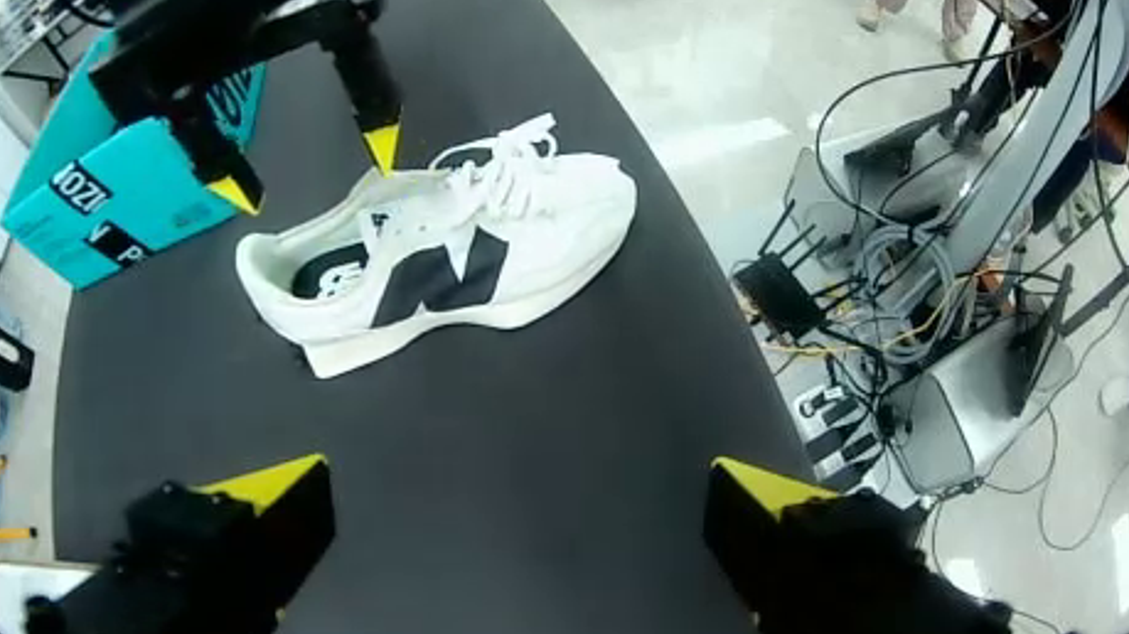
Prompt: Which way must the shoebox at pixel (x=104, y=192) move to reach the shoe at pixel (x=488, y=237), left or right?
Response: Right

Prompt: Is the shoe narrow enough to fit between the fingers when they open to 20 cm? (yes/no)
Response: Yes

